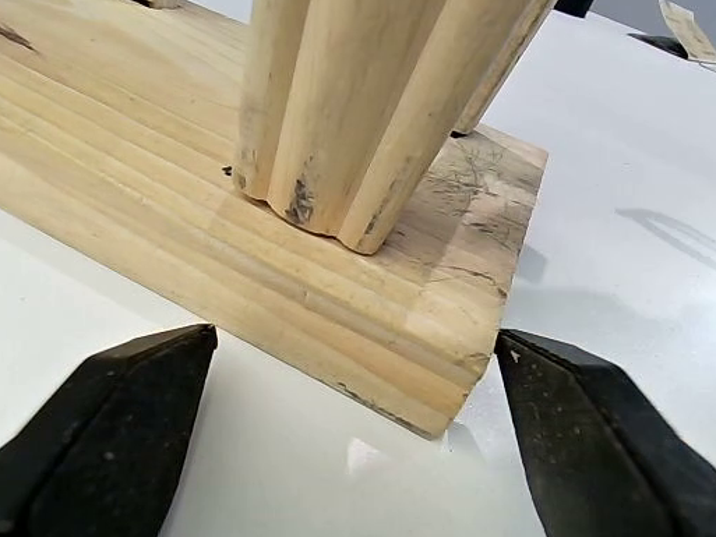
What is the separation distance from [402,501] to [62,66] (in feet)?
0.529

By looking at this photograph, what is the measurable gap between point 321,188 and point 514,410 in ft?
0.217

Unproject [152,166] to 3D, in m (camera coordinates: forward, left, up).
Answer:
(0.112, 0.052, 0.026)

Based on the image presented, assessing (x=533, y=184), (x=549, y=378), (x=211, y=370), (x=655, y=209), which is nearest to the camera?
(x=549, y=378)

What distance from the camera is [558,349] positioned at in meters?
0.080

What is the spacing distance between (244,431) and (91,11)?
18.3cm

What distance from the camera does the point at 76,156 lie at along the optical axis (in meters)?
0.107

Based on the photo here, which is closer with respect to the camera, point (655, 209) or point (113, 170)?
point (113, 170)

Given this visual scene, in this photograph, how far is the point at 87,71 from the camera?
141 millimetres

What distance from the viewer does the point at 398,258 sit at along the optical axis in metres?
0.107

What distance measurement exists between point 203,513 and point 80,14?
0.628ft

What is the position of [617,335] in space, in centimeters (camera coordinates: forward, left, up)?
(14.9, -9.3, -2.4)

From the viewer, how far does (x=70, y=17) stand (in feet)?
0.563

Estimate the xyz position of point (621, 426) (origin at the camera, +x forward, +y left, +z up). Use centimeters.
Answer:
(5.7, -3.6, -2.2)

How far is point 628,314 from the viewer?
159 mm

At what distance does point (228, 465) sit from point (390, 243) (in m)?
0.066

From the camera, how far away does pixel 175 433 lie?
0.076 m

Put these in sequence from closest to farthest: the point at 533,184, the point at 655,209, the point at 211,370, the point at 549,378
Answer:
the point at 549,378 < the point at 211,370 < the point at 533,184 < the point at 655,209

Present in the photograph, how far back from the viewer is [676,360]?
0.475ft

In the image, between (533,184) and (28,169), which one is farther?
(533,184)

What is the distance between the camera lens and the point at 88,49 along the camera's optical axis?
15.3 cm

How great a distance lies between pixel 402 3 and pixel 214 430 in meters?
0.097
